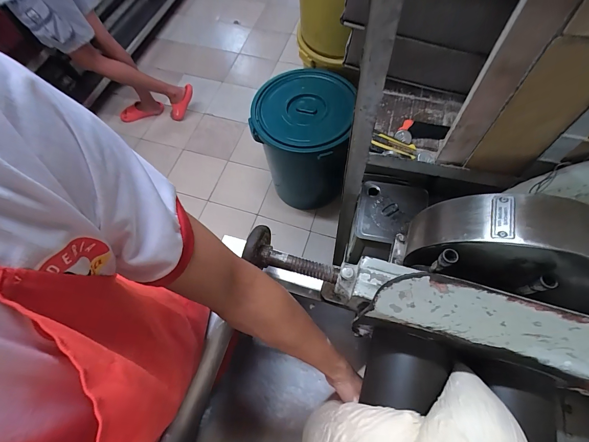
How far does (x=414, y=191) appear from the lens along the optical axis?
1.04 metres

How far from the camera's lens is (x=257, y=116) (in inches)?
48.94

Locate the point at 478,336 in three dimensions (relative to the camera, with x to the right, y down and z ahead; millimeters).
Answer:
(206, 129, 330)

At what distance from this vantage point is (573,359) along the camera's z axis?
311 millimetres

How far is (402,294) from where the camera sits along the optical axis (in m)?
0.34

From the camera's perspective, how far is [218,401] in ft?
2.69

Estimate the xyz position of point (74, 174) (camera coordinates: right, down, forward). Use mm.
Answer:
(-133, -28, 179)

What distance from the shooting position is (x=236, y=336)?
35.09 inches

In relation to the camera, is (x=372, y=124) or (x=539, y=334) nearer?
(x=539, y=334)

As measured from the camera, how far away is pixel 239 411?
0.81 metres

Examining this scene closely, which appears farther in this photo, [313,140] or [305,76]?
[305,76]

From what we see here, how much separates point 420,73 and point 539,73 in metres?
0.29

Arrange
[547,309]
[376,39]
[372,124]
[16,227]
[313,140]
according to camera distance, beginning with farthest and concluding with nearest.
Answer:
[313,140]
[372,124]
[376,39]
[547,309]
[16,227]

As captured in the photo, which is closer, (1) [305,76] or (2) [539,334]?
(2) [539,334]

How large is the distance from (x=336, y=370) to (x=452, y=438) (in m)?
0.18

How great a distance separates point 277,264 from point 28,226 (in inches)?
14.58

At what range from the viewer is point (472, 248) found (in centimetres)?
39.4

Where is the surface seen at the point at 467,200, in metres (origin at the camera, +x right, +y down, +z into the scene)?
(0.243, -0.029, 0.417)

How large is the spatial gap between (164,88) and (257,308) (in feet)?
5.77

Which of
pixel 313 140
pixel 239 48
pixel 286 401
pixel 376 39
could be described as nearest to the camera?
pixel 376 39

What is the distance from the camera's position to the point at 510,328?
0.32m

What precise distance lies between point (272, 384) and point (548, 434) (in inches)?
23.96

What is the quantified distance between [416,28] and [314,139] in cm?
64.6
